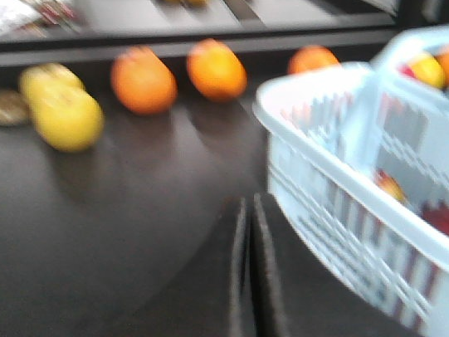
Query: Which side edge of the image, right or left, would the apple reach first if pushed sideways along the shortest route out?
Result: left
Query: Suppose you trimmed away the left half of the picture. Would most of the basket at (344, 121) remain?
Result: yes
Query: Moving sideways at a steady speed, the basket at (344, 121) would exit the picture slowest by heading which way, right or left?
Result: left
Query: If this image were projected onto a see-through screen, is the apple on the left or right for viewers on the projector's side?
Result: left
